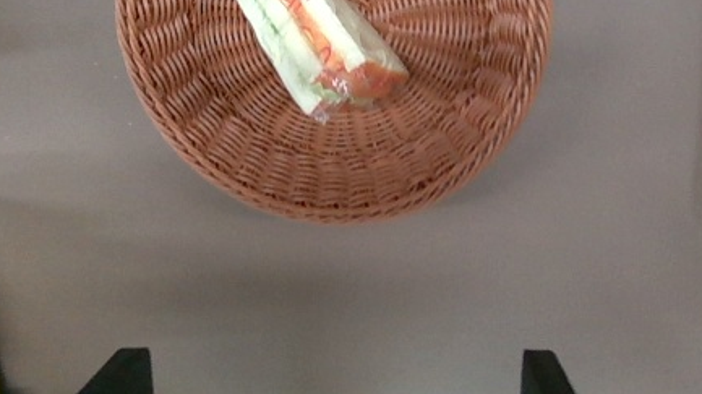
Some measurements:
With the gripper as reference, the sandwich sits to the left.
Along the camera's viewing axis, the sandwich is 361 mm out.
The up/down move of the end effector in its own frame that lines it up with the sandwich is 72 mm up.
